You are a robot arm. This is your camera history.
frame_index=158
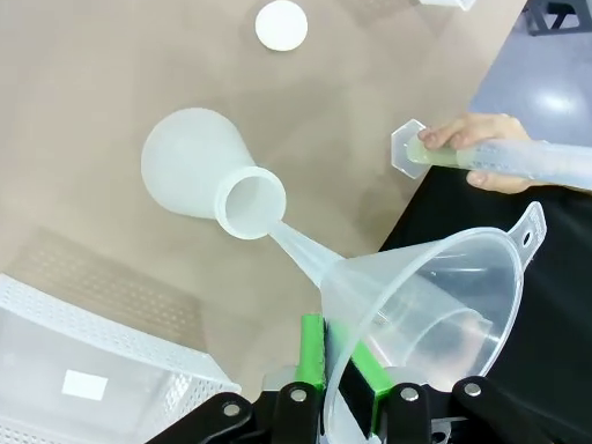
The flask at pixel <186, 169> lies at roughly thirty centimetres from the camera.
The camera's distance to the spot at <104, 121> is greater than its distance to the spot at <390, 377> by twenty-four centimetres.
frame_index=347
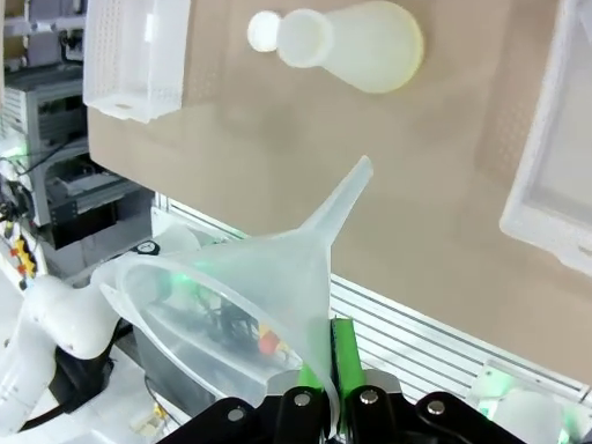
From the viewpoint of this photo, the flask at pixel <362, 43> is thirty-three centimetres away.
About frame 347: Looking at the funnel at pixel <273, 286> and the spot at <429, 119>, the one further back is the spot at <429, 119>.
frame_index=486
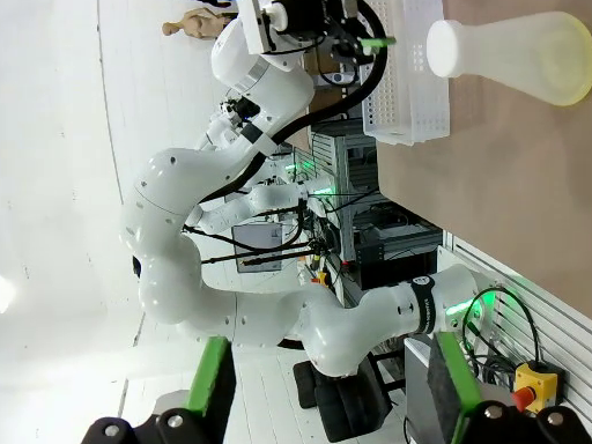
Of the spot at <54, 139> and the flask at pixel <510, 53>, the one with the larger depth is the spot at <54, 139>.
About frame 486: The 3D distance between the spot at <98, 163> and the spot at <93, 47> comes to one hundred twenty-eight centimetres.
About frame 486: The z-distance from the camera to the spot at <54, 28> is three hundred seventy-three centimetres.
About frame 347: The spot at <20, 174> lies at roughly one hundred forty-seven centimetres from the camera.
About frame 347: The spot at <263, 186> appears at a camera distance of sixty centimetres.
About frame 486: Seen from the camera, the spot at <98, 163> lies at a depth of four hundred nineteen centimetres.
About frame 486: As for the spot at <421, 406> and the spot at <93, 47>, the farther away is the spot at <93, 47>.
